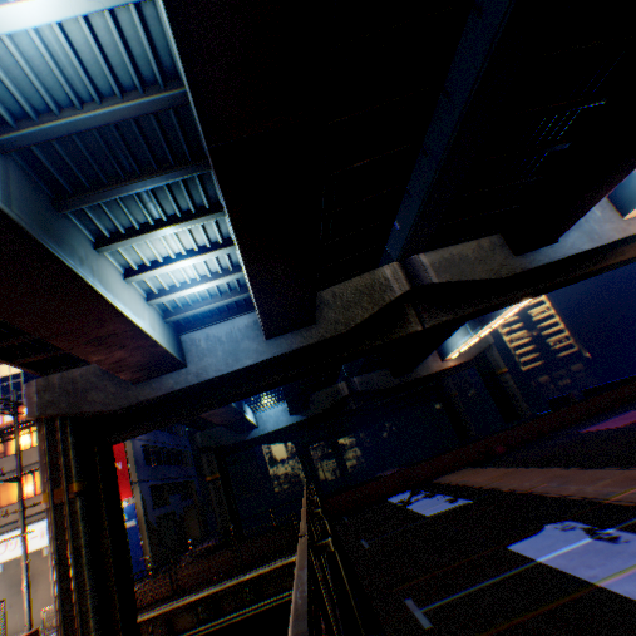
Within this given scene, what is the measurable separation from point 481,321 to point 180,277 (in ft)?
87.3

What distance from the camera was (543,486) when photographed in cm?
1215

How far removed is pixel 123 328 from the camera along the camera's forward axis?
10922 millimetres

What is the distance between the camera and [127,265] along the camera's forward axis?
11036 millimetres

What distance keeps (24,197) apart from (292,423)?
3624 centimetres

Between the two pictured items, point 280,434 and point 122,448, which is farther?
point 280,434

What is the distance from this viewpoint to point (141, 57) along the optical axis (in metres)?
6.08

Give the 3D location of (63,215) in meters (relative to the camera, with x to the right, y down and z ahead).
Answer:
(-5.43, -2.20, 8.08)

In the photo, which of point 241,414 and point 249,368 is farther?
point 241,414

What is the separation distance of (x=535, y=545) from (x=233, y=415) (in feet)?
80.0

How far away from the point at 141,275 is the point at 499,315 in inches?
1049

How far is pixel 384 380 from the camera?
42183mm

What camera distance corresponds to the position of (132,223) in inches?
377

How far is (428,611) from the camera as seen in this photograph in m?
6.90

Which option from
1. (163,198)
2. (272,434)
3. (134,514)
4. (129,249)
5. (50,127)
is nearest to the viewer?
(50,127)

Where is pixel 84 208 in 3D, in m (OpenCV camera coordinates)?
(-5.15, -2.41, 8.37)

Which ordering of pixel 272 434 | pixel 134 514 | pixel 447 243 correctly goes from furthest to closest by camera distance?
pixel 272 434 > pixel 134 514 > pixel 447 243

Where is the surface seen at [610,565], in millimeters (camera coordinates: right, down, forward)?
(4184, 3536, 6330)

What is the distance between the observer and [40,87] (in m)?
5.79

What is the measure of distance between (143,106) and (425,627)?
30.8 feet

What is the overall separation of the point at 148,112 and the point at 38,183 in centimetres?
277

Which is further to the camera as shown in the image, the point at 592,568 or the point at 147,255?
the point at 147,255

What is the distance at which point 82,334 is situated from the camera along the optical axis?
34.1 ft
